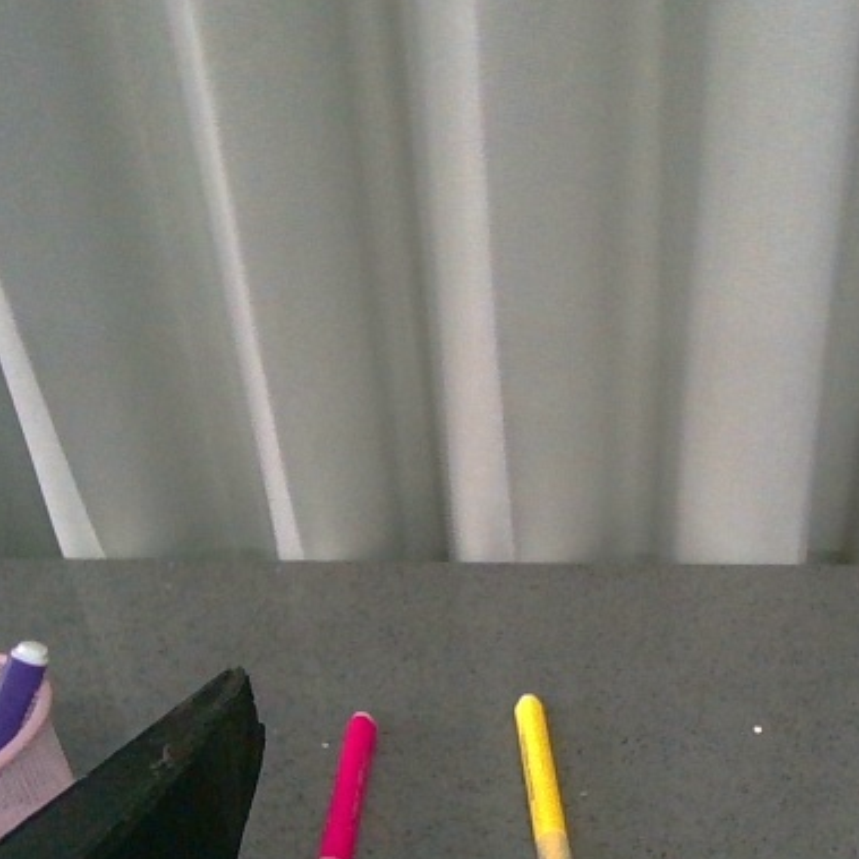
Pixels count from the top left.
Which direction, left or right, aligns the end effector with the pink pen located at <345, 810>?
left
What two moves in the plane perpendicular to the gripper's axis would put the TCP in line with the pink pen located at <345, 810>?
10.5 cm left; 28.3 cm down
